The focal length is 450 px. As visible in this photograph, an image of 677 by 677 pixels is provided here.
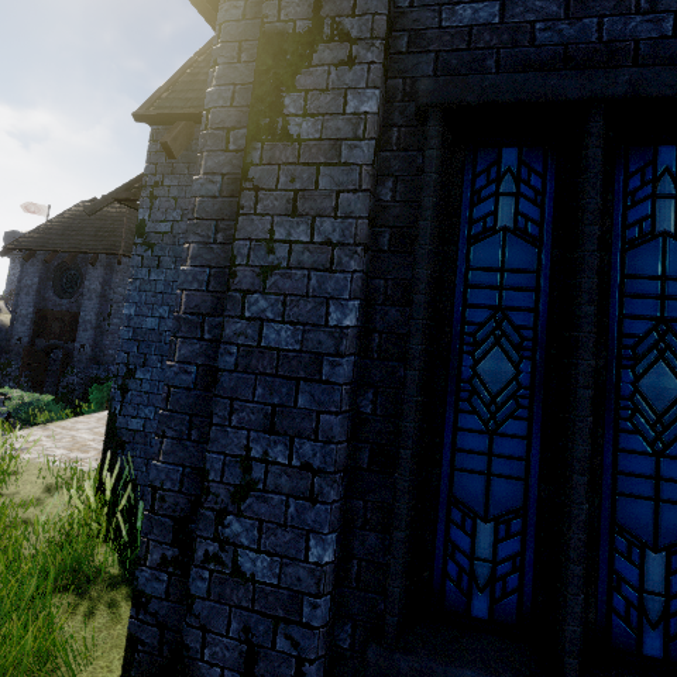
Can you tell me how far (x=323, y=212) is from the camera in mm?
3076

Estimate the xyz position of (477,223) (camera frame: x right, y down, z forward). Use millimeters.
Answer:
(989, -818, 3061)

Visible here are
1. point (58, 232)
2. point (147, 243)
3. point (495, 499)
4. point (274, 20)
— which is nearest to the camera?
point (495, 499)

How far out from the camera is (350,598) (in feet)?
10.3

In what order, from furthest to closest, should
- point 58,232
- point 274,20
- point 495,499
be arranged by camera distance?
point 58,232 → point 274,20 → point 495,499

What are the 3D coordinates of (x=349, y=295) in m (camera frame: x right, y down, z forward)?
(0.08, -0.29, 3.00)

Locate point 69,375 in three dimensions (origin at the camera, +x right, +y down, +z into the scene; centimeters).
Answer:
(-1239, 162, 2258)

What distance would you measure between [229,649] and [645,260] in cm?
368

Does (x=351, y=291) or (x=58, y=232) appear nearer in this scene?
(x=351, y=291)

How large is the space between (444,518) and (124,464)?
5300 millimetres

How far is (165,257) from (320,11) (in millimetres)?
4791

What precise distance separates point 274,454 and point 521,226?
7.48 feet

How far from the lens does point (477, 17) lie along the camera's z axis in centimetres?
299

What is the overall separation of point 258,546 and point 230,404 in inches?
36.8

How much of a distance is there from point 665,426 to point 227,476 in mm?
2831

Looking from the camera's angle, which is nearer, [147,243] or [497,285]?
[497,285]

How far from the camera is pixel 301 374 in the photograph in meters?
3.09

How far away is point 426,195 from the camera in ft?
9.68

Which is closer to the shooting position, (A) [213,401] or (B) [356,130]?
(B) [356,130]

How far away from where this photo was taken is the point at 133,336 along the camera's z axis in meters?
7.20

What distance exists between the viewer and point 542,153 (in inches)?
115

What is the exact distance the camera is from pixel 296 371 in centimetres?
309

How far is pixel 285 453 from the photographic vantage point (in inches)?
122
